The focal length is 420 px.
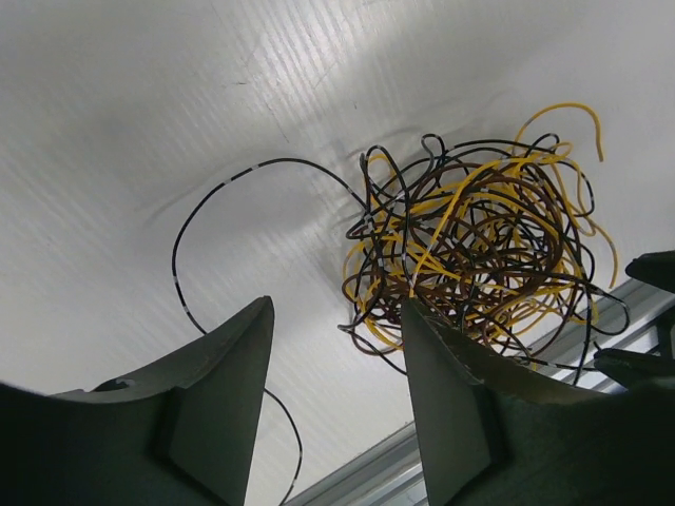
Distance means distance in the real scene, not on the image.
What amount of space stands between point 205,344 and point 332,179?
11.1 cm

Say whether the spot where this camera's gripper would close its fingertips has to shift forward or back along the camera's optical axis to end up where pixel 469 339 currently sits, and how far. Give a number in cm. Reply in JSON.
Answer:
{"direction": "back", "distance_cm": 5.0}

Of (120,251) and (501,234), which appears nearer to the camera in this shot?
(120,251)

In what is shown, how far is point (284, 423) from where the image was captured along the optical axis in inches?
9.52

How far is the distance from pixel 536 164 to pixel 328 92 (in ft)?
0.352

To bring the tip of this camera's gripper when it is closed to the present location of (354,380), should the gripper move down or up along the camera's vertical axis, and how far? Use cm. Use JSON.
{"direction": "down", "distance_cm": 4.9}

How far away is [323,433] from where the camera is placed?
0.254m

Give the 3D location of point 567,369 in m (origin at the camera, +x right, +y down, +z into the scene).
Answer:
(0.176, 0.072, 0.287)

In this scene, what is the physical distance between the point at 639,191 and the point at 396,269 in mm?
166

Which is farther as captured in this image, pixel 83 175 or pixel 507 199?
pixel 507 199

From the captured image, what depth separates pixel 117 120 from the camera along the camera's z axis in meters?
0.156

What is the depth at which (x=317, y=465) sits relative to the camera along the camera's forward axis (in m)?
0.265

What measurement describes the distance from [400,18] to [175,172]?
0.370 feet

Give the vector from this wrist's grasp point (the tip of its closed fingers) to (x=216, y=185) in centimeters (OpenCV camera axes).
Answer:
(-4.4, -5.3, 2.6)

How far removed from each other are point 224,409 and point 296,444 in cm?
18.0

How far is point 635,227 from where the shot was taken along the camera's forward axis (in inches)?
9.80

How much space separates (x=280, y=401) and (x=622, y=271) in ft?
0.783

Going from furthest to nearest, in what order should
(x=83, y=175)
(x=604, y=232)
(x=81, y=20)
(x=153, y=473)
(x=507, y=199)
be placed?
(x=604, y=232), (x=507, y=199), (x=83, y=175), (x=81, y=20), (x=153, y=473)

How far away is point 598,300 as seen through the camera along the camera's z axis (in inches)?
10.90

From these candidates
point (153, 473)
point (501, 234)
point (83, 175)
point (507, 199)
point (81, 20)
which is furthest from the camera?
point (501, 234)

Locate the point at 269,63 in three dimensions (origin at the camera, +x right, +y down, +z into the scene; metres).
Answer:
(-0.022, -0.081, 0.161)

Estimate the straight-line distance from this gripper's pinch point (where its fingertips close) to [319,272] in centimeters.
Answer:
5.8

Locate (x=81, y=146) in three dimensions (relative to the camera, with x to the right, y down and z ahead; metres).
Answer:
(-0.092, -0.047, 0.157)

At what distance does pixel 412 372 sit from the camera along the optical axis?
124mm

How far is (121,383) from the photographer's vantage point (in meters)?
0.076

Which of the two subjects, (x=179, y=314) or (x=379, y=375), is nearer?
(x=179, y=314)

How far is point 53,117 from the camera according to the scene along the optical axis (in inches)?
5.93
